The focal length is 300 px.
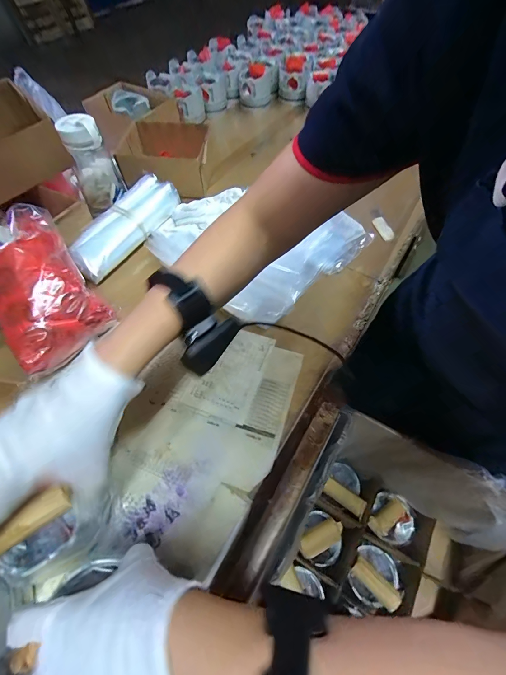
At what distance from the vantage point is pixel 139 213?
600 mm

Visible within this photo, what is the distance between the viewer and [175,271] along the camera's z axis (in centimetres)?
29.1

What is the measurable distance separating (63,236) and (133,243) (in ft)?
0.382

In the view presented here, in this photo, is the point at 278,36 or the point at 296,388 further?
the point at 278,36

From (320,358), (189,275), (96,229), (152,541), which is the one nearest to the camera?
(189,275)

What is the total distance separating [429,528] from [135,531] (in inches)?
21.41

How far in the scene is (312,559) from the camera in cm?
57.4

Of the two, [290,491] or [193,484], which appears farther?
[193,484]

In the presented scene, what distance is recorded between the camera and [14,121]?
0.609 m

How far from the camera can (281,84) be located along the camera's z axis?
941mm

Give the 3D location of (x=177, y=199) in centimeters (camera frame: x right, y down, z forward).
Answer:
(-16.4, -30.2, 65.7)

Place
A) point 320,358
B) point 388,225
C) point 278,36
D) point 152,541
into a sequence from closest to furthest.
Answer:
point 152,541 < point 320,358 < point 388,225 < point 278,36

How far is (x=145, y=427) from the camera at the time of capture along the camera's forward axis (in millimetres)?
419

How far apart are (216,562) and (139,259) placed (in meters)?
0.533

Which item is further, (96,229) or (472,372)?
(96,229)

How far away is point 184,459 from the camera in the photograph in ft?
1.311

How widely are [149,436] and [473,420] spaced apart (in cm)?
45.8

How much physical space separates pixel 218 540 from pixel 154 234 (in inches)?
21.63

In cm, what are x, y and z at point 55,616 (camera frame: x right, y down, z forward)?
(-14.6, 20.6, 22.3)

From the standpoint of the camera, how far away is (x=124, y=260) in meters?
0.590

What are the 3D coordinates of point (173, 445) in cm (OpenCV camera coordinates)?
(-10.8, 14.6, 40.9)

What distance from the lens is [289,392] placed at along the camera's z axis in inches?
17.61

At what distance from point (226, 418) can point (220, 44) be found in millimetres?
1254
